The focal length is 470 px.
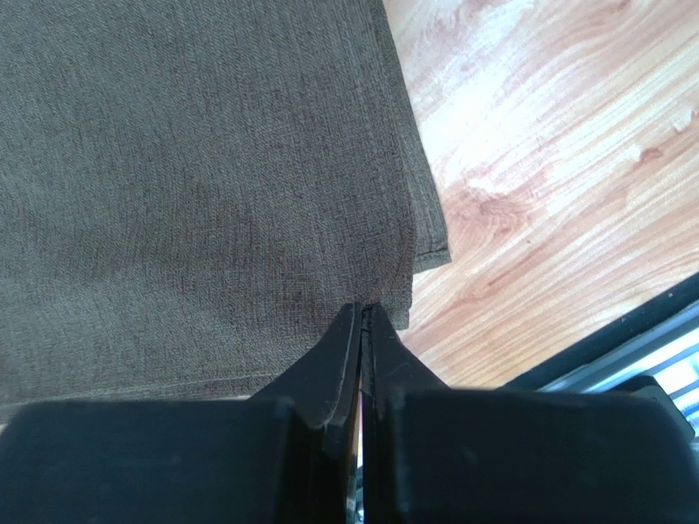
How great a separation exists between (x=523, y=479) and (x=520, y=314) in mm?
276

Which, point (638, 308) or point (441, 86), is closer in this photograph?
point (441, 86)

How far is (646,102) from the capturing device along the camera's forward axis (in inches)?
8.88

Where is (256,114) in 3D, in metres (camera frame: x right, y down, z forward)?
(-0.043, -0.069, 0.221)

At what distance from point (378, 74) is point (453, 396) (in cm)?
20.3

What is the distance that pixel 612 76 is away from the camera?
22.0 centimetres

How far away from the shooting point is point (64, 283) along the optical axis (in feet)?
0.878

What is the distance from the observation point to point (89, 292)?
0.875 feet

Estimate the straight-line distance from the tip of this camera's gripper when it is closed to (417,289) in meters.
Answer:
0.137

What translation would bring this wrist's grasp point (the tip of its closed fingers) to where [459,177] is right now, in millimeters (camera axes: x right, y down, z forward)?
(55, -62, 98)

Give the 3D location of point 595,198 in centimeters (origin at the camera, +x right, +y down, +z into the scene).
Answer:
(13.4, -3.5, 25.0)

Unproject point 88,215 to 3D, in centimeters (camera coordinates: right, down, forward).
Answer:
(-13.8, -2.5, 25.1)

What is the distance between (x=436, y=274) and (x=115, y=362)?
0.196m

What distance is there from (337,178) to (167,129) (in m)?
0.087

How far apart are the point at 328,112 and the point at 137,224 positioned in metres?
0.117

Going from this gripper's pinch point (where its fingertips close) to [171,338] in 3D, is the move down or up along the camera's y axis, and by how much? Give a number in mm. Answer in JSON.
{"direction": "down", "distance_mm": 26}

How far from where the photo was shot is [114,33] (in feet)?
0.702

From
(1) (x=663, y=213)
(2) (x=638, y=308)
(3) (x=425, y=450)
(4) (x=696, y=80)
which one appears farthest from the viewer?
(2) (x=638, y=308)

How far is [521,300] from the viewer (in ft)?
0.929

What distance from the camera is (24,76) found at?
0.742 feet

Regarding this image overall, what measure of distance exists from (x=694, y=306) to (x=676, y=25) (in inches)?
6.61

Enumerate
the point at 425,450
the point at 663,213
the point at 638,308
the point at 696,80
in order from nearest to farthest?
1. the point at 425,450
2. the point at 696,80
3. the point at 663,213
4. the point at 638,308

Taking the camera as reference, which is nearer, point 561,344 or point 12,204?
point 12,204

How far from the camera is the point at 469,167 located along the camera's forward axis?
245mm

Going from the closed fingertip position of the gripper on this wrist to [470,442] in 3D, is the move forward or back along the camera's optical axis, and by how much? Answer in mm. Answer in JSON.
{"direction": "back", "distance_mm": 118}

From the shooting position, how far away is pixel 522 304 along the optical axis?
11.22 inches

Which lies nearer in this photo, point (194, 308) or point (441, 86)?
point (441, 86)
